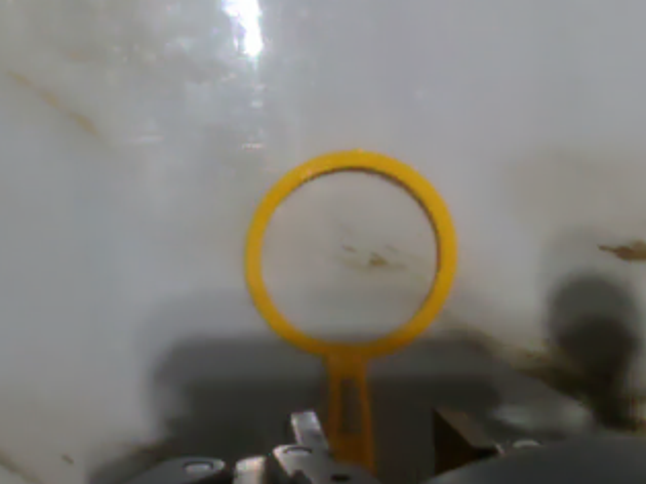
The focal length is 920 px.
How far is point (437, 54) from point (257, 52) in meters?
0.051

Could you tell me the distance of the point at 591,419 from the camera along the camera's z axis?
0.923 ft

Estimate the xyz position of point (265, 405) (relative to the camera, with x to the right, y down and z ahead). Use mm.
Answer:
(-17, 47, 268)

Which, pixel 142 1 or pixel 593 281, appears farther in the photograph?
pixel 593 281

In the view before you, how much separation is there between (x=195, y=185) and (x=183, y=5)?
5.1 cm

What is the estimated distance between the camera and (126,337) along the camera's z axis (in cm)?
26.1

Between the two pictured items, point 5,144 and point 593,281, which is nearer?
point 5,144

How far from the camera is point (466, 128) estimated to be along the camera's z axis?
26.9 cm

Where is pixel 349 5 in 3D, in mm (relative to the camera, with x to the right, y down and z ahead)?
(7, -67, 261)

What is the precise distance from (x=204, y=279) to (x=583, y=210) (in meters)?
0.110

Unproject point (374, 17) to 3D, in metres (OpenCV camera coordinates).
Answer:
(0.014, -0.063, 0.263)

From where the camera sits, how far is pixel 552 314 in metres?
0.277

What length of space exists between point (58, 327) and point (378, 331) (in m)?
0.092

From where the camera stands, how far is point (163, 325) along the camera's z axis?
0.262 metres

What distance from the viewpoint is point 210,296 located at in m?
0.263

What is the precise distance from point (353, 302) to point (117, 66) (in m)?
0.095

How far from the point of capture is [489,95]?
269 millimetres

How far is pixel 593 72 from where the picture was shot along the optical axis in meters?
0.272

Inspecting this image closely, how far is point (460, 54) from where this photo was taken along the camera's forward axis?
267 millimetres

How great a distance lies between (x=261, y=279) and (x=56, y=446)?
2.99 inches
